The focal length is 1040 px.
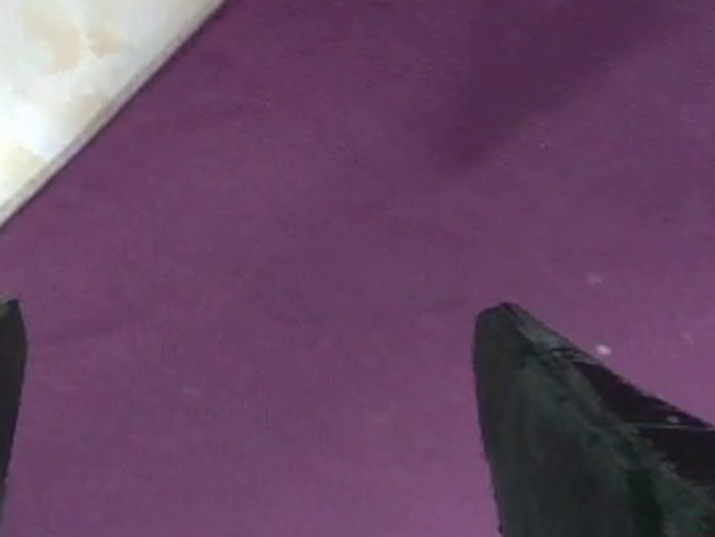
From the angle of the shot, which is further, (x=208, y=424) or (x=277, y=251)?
(x=208, y=424)

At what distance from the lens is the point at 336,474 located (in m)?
0.214

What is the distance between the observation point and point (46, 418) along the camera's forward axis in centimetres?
21.0

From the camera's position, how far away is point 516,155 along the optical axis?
0.555 feet

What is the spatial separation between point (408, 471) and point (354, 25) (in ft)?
0.312

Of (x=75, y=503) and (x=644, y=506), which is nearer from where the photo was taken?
(x=644, y=506)

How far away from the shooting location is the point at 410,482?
8.42 inches

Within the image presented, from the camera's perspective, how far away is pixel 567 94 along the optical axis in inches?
6.40

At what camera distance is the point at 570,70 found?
160mm

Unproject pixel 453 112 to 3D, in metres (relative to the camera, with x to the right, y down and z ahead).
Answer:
(0.015, -0.025, 0.165)

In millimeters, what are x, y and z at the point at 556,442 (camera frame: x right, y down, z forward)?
(21, 18, 114)

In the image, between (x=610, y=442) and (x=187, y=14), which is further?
(x=187, y=14)

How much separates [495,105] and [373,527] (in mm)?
100

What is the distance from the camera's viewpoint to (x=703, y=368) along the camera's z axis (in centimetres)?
19.2

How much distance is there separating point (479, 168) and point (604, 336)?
0.134 feet

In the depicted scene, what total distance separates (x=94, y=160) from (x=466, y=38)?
6.6 cm

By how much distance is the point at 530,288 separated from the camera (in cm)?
18.4

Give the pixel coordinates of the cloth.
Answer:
(657, 38)
